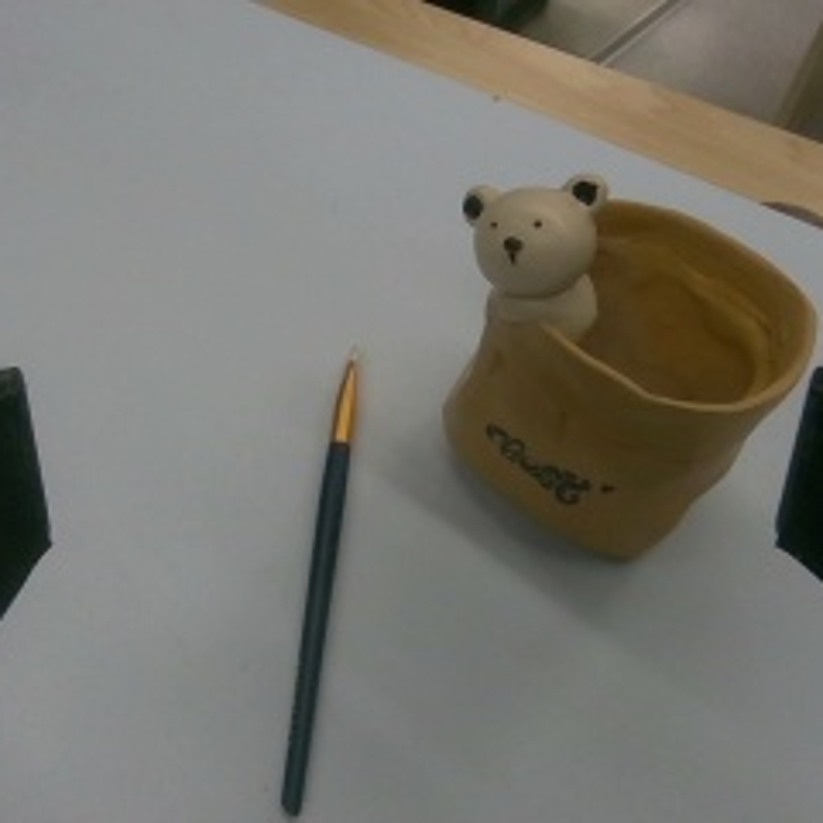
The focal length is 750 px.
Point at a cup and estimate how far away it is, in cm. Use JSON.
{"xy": [636, 402], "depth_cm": 17.1}
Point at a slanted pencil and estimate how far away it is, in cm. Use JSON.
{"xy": [320, 581], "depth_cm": 21.8}
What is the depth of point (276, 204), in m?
0.329
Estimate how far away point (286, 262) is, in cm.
30.6
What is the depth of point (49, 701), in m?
0.202
